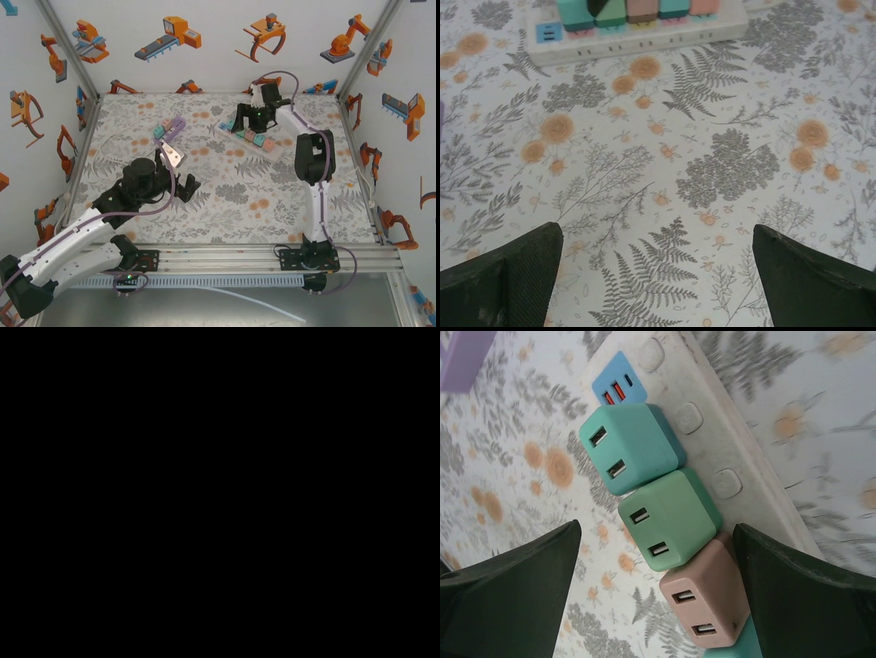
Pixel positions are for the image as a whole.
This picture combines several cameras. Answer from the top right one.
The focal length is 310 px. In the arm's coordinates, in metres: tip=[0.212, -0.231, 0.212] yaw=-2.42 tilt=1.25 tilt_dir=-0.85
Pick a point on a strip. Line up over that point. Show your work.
Strip: at (640, 35)
Spot straight below the gripper: (656, 277)
Gap right in the image ≈ -0.023 m
Gap up in the image ≈ 0.310 m
Image right, in the arm's axes = (cos(yaw), sin(yaw)) = (cos(-2.42), sin(-2.42)) = (-0.751, -0.661)
Image up, in the arm's axes = (-sin(yaw), cos(yaw)) = (0.661, -0.751)
Move = gap right × image right + gap up × image up = -0.023 × (-0.751, -0.661) + 0.310 × (0.661, -0.751) = (0.222, -0.218) m
Goal = tip + move = (0.212, -0.231) + (0.222, -0.218) = (0.434, -0.449) m
Distance to move = √(0.222² + (-0.218)²) = 0.311 m
Already lined up (within 0.02 m)? 0.311 ≥ 0.02, so no
